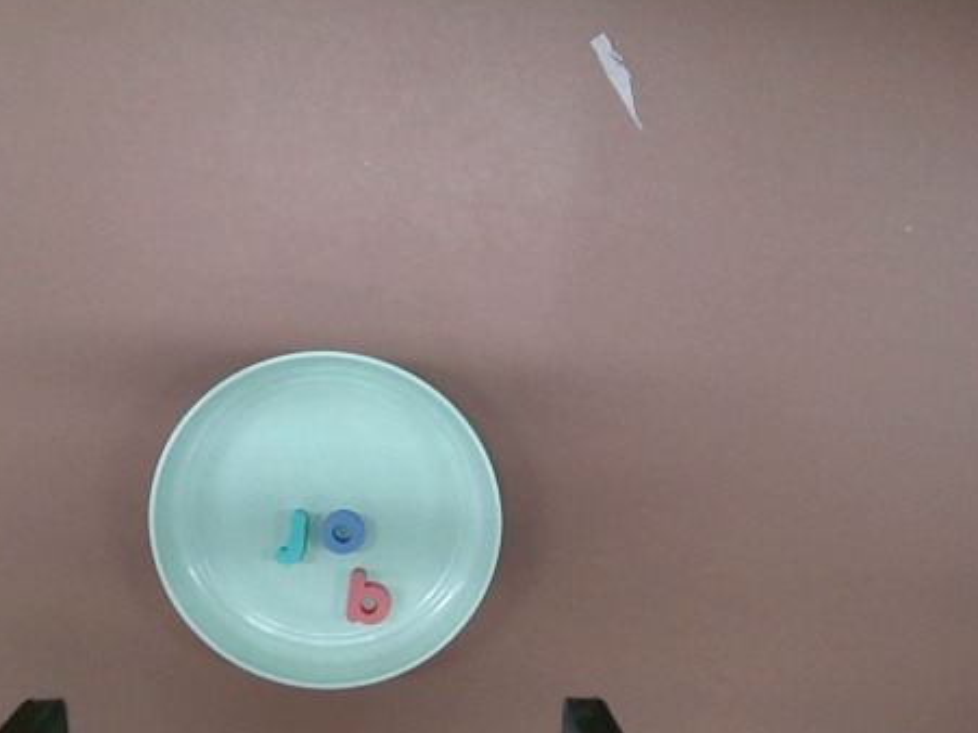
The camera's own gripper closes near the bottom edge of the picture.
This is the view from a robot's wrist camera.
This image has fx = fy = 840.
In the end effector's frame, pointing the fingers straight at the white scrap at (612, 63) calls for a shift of 5.5 inches to the right and 8.6 inches up.
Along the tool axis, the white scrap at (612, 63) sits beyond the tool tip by 12.2 inches.
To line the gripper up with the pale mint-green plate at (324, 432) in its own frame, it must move 0.6 inches up.
